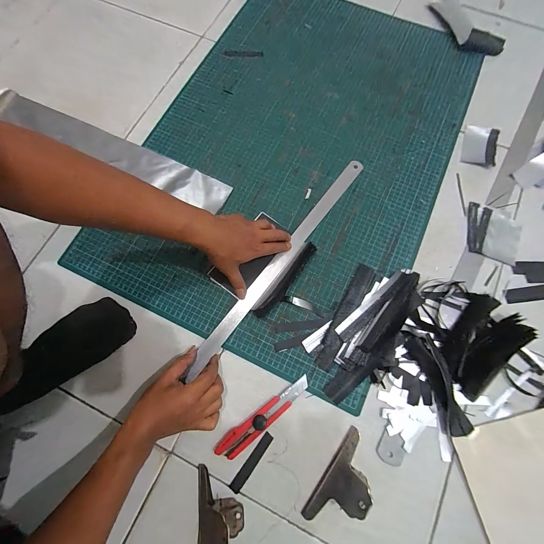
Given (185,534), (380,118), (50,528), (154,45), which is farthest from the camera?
(154,45)

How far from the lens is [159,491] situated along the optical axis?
380 millimetres

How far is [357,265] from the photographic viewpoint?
471 mm

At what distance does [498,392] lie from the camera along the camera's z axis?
0.414 m

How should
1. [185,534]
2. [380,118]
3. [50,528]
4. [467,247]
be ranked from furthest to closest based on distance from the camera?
1. [380,118]
2. [467,247]
3. [185,534]
4. [50,528]

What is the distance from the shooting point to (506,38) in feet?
2.041

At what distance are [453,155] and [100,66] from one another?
842 millimetres

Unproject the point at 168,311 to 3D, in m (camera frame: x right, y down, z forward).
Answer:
(-0.185, 0.070, 0.446)

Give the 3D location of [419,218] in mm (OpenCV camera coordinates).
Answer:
(292, -107, 497)

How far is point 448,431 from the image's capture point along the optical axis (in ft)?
1.294

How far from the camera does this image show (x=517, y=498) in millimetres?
366

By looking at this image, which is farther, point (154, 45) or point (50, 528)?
point (154, 45)

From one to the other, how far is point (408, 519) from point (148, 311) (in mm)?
523

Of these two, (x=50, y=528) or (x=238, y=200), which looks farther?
(x=238, y=200)

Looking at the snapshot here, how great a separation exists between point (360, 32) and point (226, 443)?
94.1cm

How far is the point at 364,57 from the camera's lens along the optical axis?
1.982ft

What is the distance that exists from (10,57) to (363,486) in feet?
3.905

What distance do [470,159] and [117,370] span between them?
2.604ft

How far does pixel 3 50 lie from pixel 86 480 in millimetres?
1005

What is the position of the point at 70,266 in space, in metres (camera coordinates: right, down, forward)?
(-0.377, -0.011, 0.468)

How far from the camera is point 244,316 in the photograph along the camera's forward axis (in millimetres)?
444

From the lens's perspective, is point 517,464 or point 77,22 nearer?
point 517,464

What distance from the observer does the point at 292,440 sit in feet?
1.306
